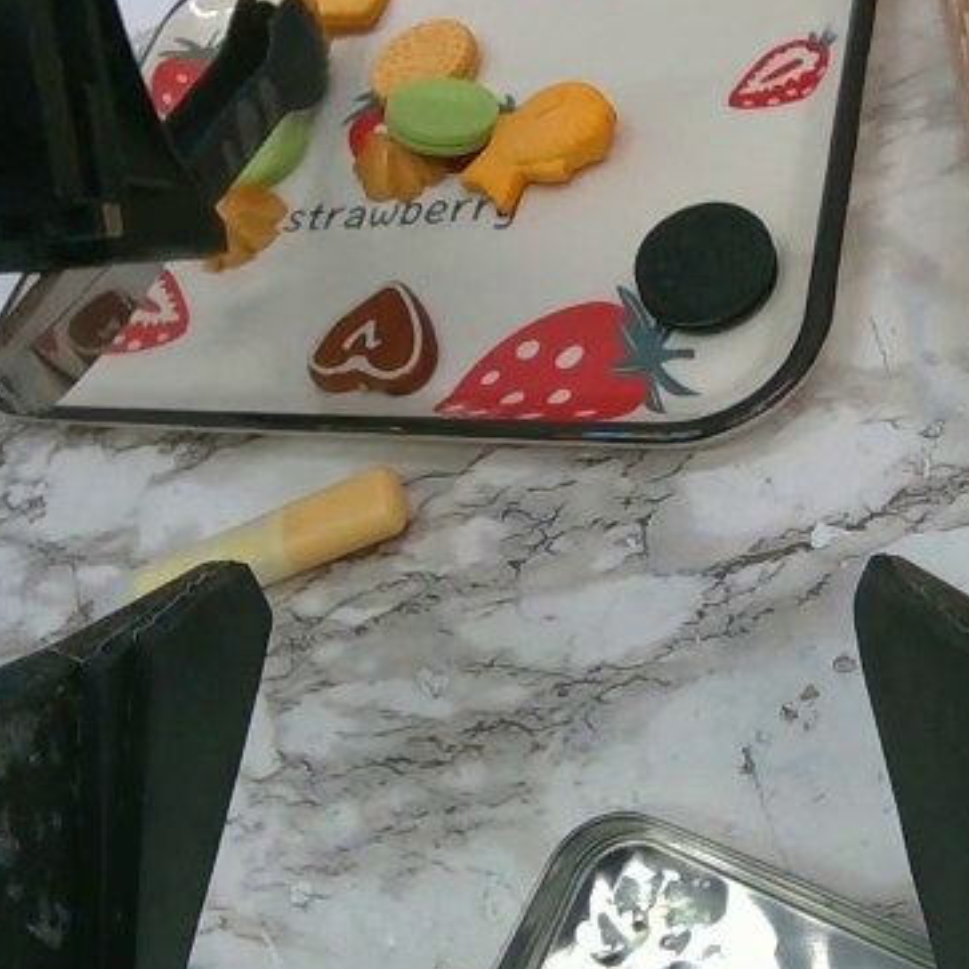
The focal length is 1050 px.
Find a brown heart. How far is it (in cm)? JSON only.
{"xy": [383, 348], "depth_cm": 36.5}
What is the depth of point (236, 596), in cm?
13.9
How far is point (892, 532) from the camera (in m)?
0.285
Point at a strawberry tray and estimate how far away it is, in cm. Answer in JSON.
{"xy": [708, 1], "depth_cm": 40.9}
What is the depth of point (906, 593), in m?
0.126
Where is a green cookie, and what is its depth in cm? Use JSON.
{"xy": [436, 116], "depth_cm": 40.5}
